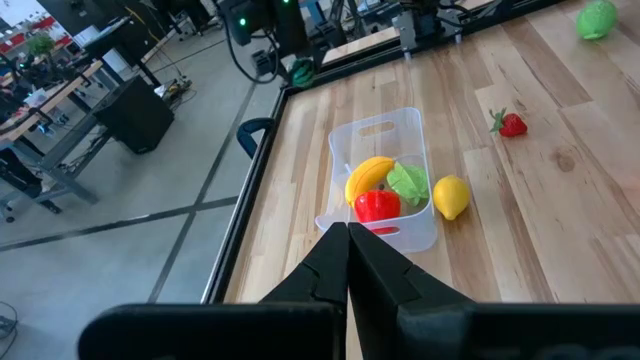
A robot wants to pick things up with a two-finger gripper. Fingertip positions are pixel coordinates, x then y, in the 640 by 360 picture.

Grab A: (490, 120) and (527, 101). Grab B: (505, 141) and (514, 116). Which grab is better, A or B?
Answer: B

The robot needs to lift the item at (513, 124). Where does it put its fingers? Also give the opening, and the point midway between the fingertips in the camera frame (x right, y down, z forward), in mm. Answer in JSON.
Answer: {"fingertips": [[490, 138], [527, 115]], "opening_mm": 62, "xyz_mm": [262, -78, 453]}

